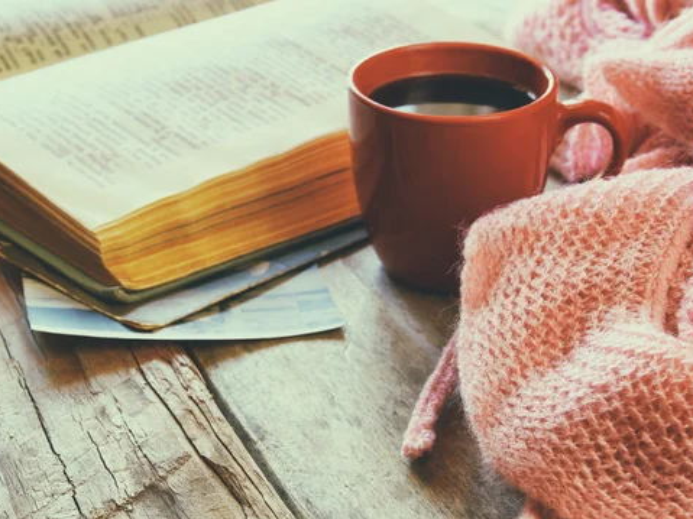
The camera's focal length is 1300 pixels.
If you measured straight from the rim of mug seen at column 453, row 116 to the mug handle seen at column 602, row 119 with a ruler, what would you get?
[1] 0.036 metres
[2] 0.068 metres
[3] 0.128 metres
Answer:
[2]
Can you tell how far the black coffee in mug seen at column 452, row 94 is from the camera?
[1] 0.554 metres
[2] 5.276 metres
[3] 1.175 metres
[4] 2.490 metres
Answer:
[1]
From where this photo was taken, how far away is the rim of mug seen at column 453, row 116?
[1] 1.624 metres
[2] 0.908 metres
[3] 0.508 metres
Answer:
[3]
